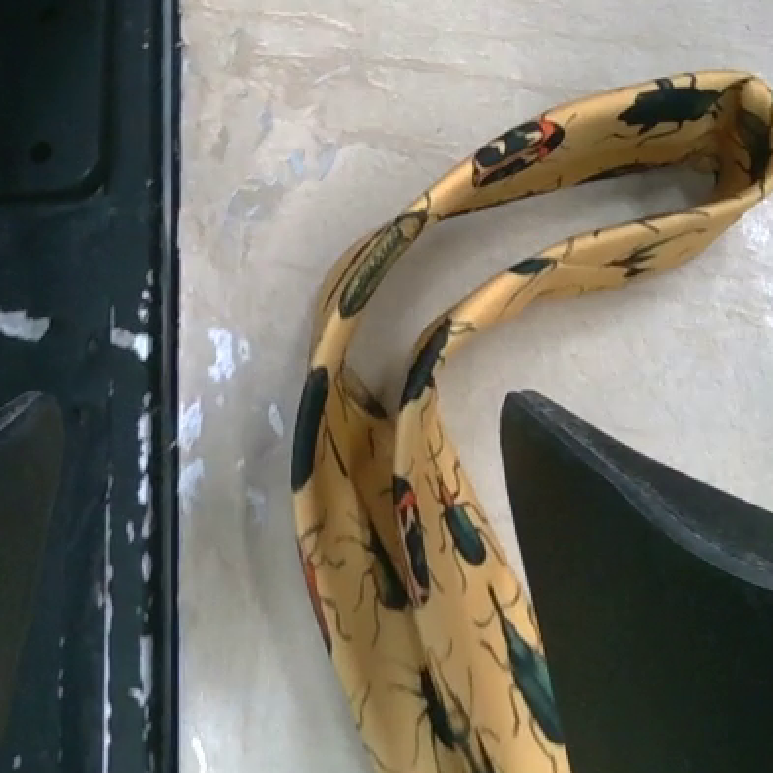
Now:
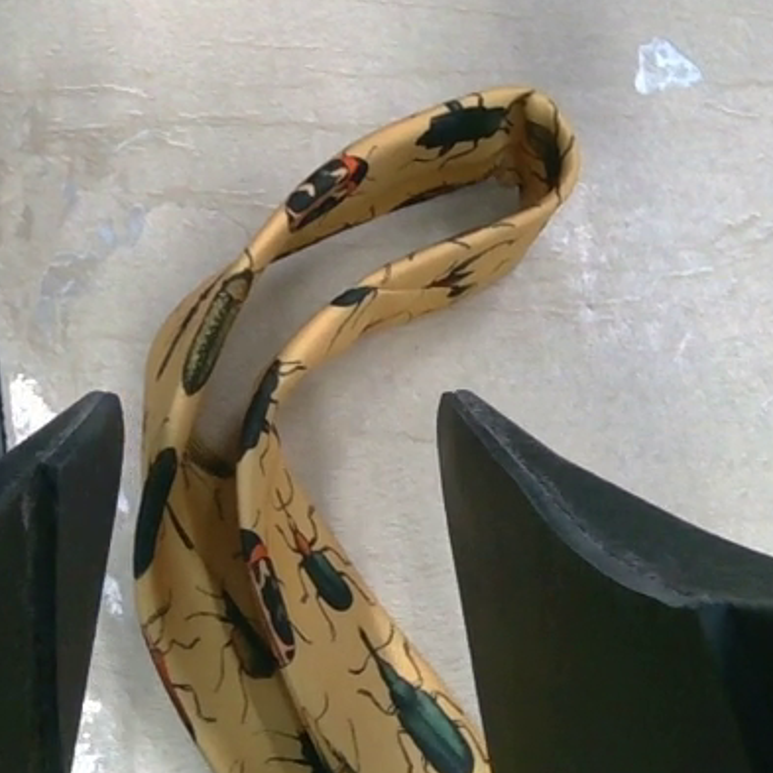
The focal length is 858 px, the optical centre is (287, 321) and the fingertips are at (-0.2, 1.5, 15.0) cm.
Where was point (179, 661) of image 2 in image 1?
[327, 577]
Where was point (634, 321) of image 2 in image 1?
out of view
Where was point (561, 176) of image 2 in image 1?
[768, 170]
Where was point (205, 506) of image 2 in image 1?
[358, 440]
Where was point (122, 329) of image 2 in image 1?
[300, 260]
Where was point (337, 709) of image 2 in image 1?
[459, 655]
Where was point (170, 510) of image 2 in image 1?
[329, 436]
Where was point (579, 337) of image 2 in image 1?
[759, 341]
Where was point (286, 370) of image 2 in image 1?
[456, 330]
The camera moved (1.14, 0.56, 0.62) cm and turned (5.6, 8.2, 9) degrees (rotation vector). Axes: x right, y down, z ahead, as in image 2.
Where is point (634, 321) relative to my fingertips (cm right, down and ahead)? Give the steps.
In image 1: out of view, so can't triangulate
Depth by eye ≈ 19.9 cm
Right of the camera = (x - centre x) × depth / focal length = (634 - 287) × 19.9 / 858 = 8.0 cm
Down from the camera = (y - centre y) × depth / focal length = (321 - 321) × 19.9 / 858 = 0.0 cm
From the fingertips = (right, down, depth) - fingertips = (8.0, 0.0, 19.9) - (-0.2, 1.5, 15.0) = (8.2, -1.5, 4.9) cm
If I closed now, would that point be between the fingertips? no
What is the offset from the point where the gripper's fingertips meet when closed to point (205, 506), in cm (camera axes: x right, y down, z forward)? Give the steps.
In image 1: (358, 440)
Lens distortion: small
Corrected for the turn = (358, 440) rotated by (-5.6, -8.2, -9) degrees = (260, 523)
Parallax in x = 260 - 205 = 55 px
Pixels from centre = 260 - 287 = -27 px
Depth = (focal length × move right - pixels from centre × move ahead) / parallax = (858 × 1.14 - (-27) × 0.62) / 55 = (978.12 - (-16.74)) / 55 = 994.86 / 55 = 18.1 cm
Right of the camera = (x - centre x) × depth / focal length = (205 - 287) × 18.1 / 858 = -1.7 cm
Down from the camera = (y - centre y) × depth / focal length = (506 - 321) × 18.1 / 858 = 3.9 cm
From the fingertips = (right, down, depth) - fingertips = (-1.7, 3.9, 18.1) - (-0.2, 1.5, 15.0) = (-1.5, 2.4, 3.1) cm
If I closed now, would that point be between the fingertips? no
